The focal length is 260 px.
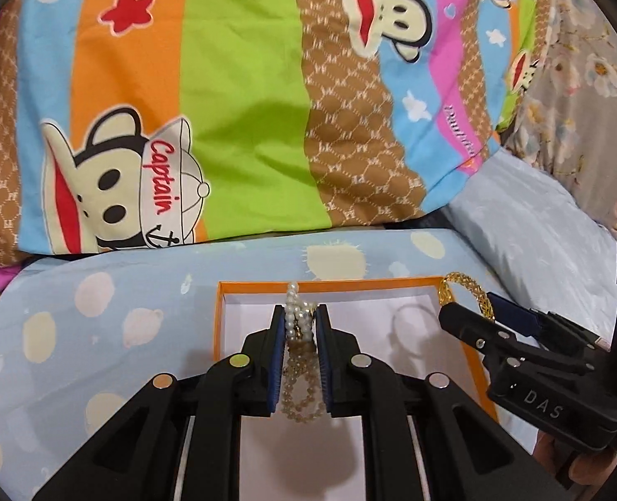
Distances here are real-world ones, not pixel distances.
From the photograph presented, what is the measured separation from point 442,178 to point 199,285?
350 millimetres

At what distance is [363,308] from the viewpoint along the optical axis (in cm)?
21.9

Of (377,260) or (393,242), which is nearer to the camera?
(377,260)

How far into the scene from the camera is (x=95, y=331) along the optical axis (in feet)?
0.485

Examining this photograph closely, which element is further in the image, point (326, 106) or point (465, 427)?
point (326, 106)

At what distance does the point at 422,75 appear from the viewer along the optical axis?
0.341m

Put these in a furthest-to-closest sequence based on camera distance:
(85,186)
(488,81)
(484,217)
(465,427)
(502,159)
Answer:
(502,159), (488,81), (484,217), (85,186), (465,427)

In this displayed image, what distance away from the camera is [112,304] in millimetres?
168

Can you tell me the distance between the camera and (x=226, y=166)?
267mm

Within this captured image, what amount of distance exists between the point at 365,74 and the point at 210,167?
0.816 feet

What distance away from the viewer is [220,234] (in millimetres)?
265

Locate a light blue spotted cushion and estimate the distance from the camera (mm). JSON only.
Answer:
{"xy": [93, 320], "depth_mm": 153}

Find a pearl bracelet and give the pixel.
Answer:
[298, 366]

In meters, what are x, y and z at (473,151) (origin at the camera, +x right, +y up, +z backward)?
(0.326, 0.191, -0.397)

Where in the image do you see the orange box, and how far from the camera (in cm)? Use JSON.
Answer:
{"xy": [219, 320], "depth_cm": 16.7}

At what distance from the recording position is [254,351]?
79 millimetres

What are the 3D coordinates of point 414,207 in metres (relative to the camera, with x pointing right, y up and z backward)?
(0.140, 0.056, -0.313)

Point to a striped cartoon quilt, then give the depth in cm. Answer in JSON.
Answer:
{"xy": [217, 101], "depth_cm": 22.6}

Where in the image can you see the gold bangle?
(466, 285)

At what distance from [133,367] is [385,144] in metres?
0.376

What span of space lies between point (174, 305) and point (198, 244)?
0.270 ft

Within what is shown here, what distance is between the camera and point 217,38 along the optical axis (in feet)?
0.655
